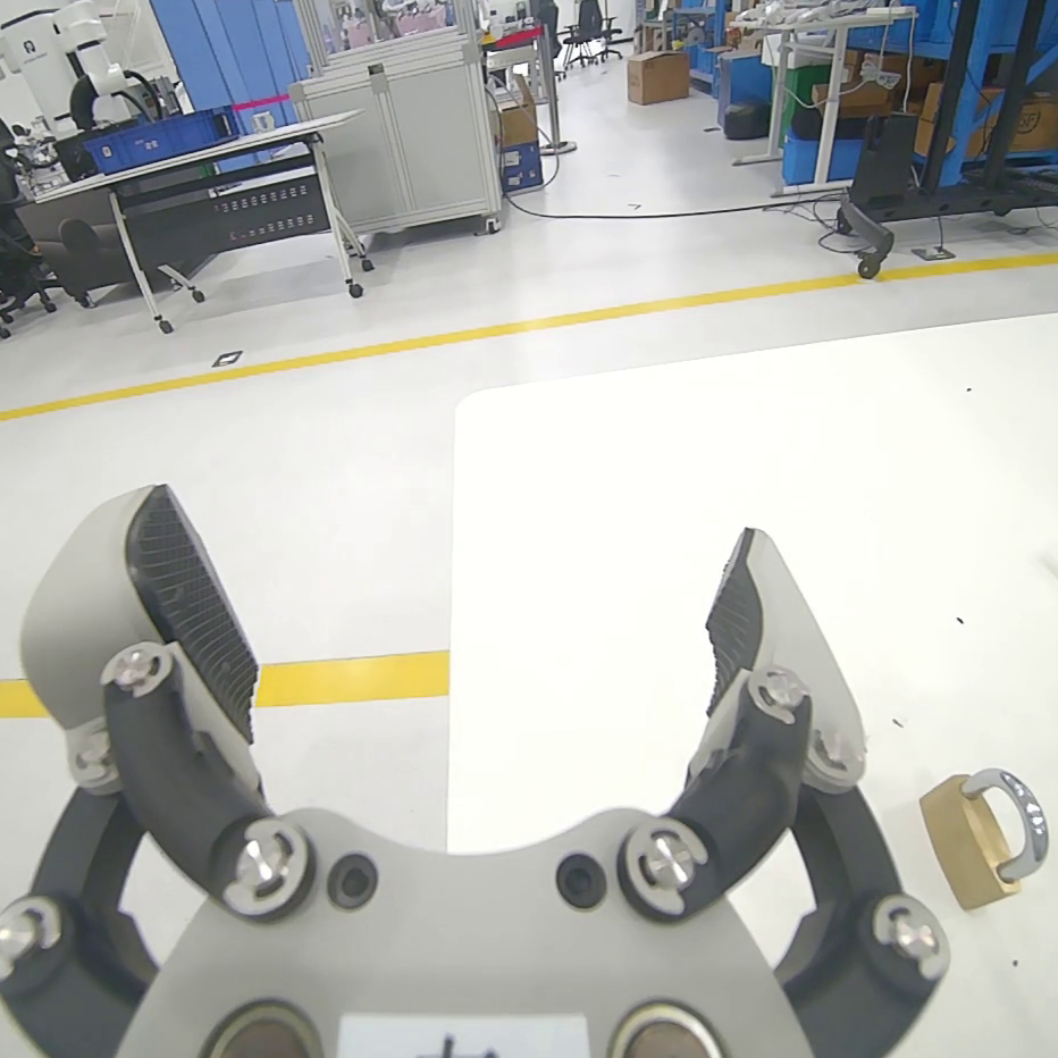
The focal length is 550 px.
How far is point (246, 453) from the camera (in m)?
1.816
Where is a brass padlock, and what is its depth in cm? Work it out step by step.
Pixel: (972, 849)
Endpoints: (966, 777), (1013, 892)
Apparent size = sqrt((1013 - 966)^2 + (892 - 777)^2) = 124 px
True size: about 4.6 cm
Depth = focal length * true size / apparent size = 550 * 4.6 / 124 = 20.4 cm
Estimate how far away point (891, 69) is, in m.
2.155
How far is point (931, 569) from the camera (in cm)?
31.2
